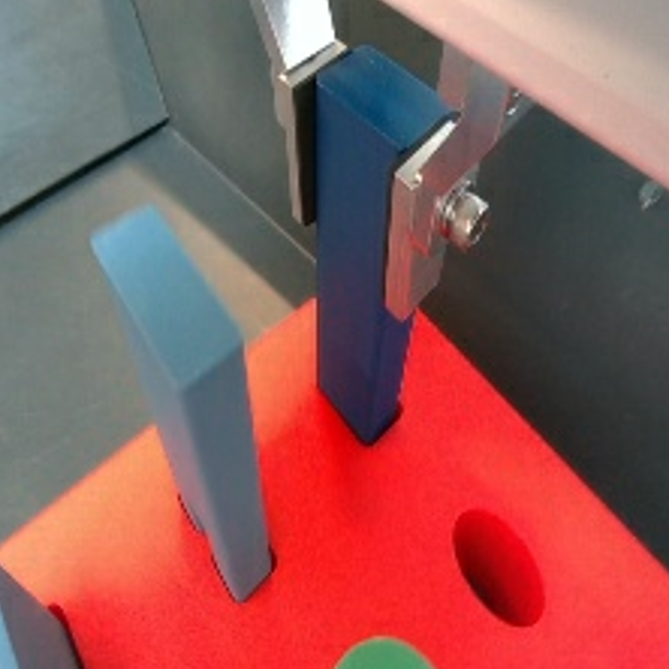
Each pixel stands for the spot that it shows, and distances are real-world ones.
**Question:** Between the spot at pixel x=94, y=480 and the spot at pixel x=492, y=176, what's the distance? No need to be exact.
**Answer:** about 21 cm

**Question:** Between the spot at pixel x=537, y=134 and the spot at pixel x=263, y=302, what's the distance? No need to be exact.
**Answer:** about 17 cm

**Question:** Between the spot at pixel x=450, y=152 and the spot at pixel x=76, y=91, what's the distance? No need to be exact.
**Answer:** about 33 cm

**Question:** Depth check: which is nearer the camera, the spot at pixel x=492, y=176 or the spot at pixel x=76, y=91?
**Answer:** the spot at pixel x=492, y=176

